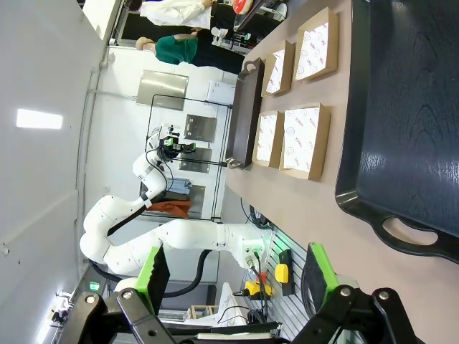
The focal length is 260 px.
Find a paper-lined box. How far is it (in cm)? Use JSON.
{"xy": [270, 128], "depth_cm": 66.9}
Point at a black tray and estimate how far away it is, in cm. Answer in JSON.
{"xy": [399, 168], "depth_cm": 28.3}
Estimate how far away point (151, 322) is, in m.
0.08
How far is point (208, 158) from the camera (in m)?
4.58
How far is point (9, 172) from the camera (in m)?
1.89
